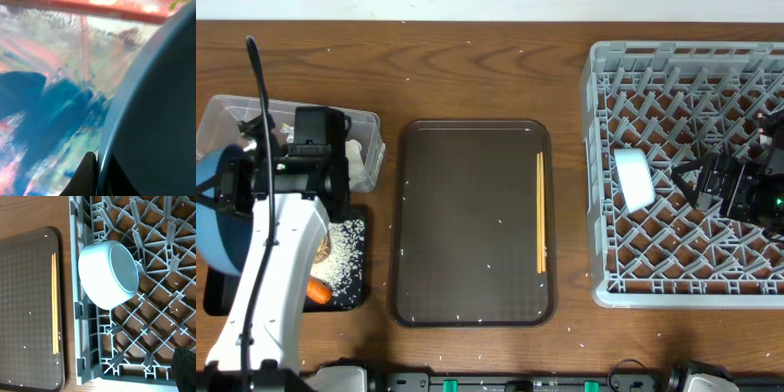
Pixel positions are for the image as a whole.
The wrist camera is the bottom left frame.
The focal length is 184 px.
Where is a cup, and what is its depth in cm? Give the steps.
Pixel: (109, 274)
Edges: (92, 244), (124, 301)
Apparent size = sqrt((124 - 92)^2 + (301 - 244)^2) = 65 px
Real size: about 10.0 cm
Depth = focal length * real size / apparent size = 184 * 10.0 / 65 = 28.3 cm
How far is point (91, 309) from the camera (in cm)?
36.9
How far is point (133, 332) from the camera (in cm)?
36.5
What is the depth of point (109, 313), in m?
0.38
